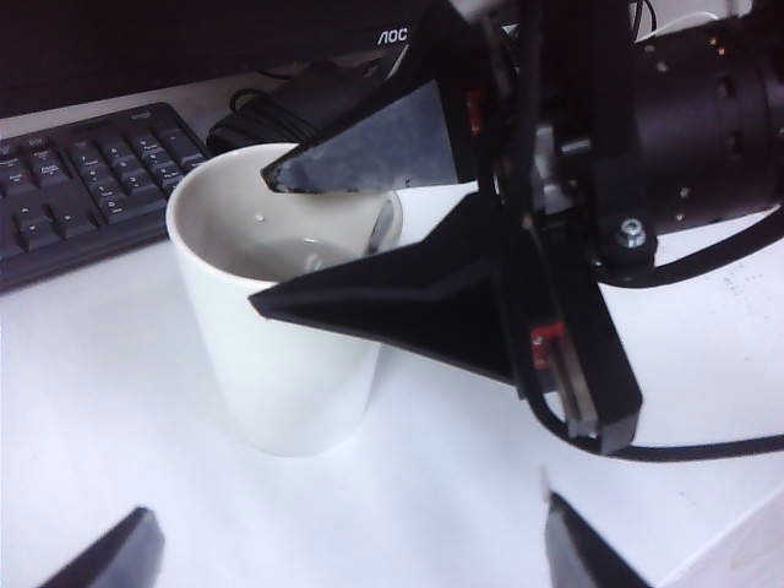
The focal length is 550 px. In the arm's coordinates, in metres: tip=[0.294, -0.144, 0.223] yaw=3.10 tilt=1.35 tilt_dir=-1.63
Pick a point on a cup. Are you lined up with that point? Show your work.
Cup: pixel (295, 382)
Going straight down, the gripper lands: below the image
Error right in the image ≈ -0.027 m
Error up in the image ≈ 0.090 m
Image right, in the arm's axes = (cos(yaw), sin(yaw)) = (cos(3.10), sin(3.10)) = (-0.999, 0.042)
Image up, in the arm's axes = (-sin(yaw), cos(yaw)) = (-0.042, -0.999)
Move = error right * image right + error up * image up = -0.027 * (-0.999, 0.042) + 0.090 * (-0.042, -0.999) = (0.023, -0.091) m
Goal = tip + move = (0.294, -0.144) + (0.023, -0.091) = (0.317, -0.235) m
Length of the move = sqrt(0.023^2 + (-0.091)^2) = 0.094 m
Lined up (within 0.02 m)? 0.094 >= 0.02, so no
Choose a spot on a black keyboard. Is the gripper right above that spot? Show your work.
Black keyboard: pixel (88, 184)
Going straight down, the gripper lands: below the image
Error right in the image ≈ -0.174 m
Error up in the image ≈ 0.246 m
Image right, in the arm's axes = (cos(yaw), sin(yaw)) = (cos(3.10), sin(3.10)) = (-0.999, 0.042)
Image up, in the arm's axes = (-sin(yaw), cos(yaw)) = (-0.042, -0.999)
Move = error right * image right + error up * image up = -0.174 * (-0.999, 0.042) + 0.246 * (-0.042, -0.999) = (0.163, -0.253) m
Goal = tip + move = (0.294, -0.144) + (0.163, -0.253) = (0.457, -0.397) m
Length of the move = sqrt(0.163^2 + (-0.253)^2) = 0.301 m
Lined up (within 0.02 m)? 0.301 >= 0.02, so no
